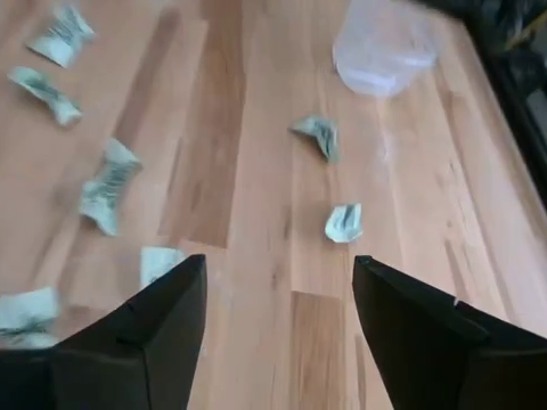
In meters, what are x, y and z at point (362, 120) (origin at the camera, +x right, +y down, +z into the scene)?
(0.084, -0.081, 0.357)

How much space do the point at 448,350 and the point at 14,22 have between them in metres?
0.34

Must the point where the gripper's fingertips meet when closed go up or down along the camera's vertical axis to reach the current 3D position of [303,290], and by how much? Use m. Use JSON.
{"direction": "down", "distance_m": 0.036}

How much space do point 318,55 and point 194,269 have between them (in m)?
0.35

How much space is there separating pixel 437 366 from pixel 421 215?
26.5cm

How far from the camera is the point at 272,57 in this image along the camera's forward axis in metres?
0.36

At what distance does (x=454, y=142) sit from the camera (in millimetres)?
392

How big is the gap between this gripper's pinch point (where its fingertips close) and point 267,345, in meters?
0.12

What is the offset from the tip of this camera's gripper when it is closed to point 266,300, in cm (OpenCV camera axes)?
(-0.8, 3.9, 11.6)

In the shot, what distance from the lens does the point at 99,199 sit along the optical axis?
0.684ft

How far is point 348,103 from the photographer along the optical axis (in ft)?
1.19

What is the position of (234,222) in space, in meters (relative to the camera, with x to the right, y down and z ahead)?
(-0.027, 0.012, 0.246)

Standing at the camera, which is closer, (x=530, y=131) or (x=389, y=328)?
(x=389, y=328)

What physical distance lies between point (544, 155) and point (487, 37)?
220mm

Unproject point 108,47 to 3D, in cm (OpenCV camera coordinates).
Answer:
(-13.1, -12.6, 28.5)

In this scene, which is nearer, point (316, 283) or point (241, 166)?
point (316, 283)

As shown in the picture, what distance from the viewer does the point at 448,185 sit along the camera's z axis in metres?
0.35

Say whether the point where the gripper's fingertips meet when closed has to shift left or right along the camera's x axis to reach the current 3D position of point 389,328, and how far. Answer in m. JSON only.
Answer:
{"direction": "right", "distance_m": 0.023}

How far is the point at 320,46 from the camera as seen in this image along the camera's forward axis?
1.310ft

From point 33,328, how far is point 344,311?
0.18 metres

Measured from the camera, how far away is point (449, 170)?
1.198 feet

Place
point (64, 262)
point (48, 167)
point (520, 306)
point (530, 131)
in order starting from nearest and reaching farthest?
point (64, 262)
point (48, 167)
point (520, 306)
point (530, 131)

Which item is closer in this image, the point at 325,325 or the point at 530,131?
the point at 325,325

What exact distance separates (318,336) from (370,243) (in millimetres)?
88

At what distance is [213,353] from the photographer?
19.8 cm

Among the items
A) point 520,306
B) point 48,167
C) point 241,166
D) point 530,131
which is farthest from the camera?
point 530,131

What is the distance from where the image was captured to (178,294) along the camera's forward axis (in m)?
0.08
